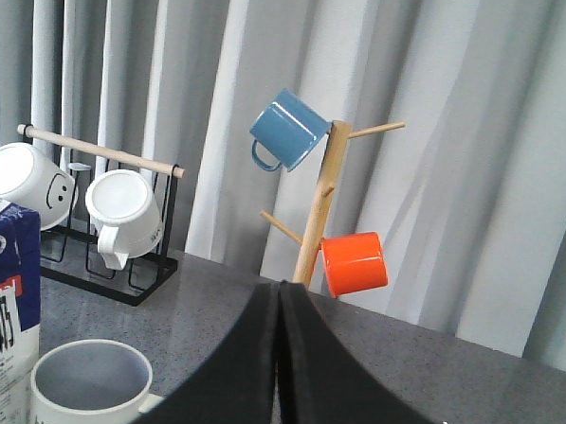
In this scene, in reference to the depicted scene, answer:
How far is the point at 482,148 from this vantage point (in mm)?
643

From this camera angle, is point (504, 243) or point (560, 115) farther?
point (504, 243)

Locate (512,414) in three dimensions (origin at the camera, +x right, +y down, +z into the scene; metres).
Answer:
(0.272, 0.240, 0.566)

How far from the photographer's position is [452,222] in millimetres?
672

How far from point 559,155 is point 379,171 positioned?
226mm

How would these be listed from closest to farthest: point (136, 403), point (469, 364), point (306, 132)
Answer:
point (136, 403)
point (306, 132)
point (469, 364)

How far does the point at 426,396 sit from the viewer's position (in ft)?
1.84

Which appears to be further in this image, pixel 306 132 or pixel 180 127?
pixel 180 127

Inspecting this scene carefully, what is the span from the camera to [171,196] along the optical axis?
650mm

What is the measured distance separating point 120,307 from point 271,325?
562 mm

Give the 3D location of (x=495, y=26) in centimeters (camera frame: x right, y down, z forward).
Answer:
(26.6, -23.2, 59.0)

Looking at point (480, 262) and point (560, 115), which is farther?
point (480, 262)

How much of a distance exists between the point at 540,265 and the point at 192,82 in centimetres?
57.6

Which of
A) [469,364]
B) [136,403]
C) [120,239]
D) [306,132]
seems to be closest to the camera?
[136,403]

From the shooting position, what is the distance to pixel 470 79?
60.8cm

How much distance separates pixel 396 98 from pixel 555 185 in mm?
233

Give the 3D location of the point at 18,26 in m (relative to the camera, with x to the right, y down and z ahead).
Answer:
(-0.443, -0.312, 0.779)

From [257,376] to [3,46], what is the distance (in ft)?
2.93

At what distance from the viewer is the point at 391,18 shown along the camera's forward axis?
63.1 centimetres

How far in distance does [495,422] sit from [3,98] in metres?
0.88

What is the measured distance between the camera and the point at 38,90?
0.78 metres

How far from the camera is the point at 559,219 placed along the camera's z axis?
2.033 feet

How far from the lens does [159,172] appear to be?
62.2 cm
